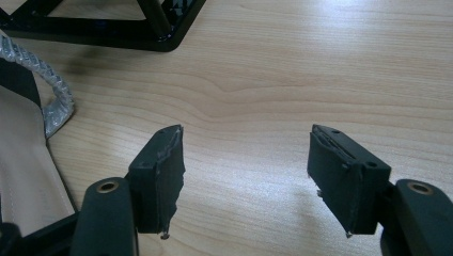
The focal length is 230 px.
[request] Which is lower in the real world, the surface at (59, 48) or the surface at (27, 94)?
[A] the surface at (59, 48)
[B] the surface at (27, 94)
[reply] [A]
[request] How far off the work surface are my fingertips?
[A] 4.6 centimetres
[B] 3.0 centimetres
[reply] [A]
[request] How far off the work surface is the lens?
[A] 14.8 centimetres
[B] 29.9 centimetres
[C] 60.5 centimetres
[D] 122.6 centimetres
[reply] [A]
